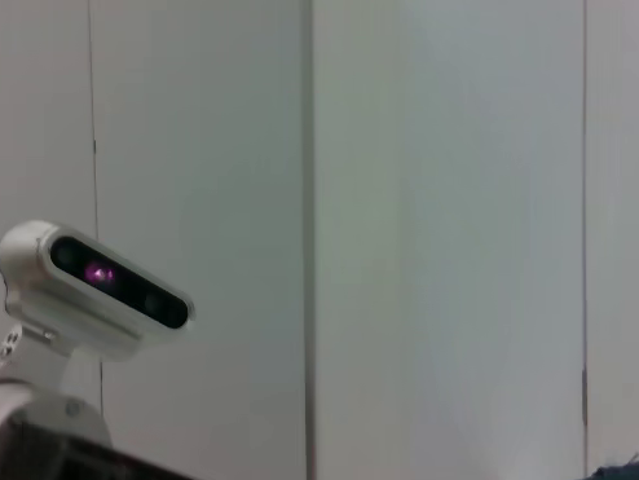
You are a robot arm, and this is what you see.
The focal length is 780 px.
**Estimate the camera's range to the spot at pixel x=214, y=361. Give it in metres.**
1.41

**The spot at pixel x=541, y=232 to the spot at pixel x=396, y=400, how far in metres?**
0.41

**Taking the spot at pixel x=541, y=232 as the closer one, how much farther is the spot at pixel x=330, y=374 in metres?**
0.65

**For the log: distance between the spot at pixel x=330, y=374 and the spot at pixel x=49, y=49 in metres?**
0.73

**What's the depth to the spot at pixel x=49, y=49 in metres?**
1.36

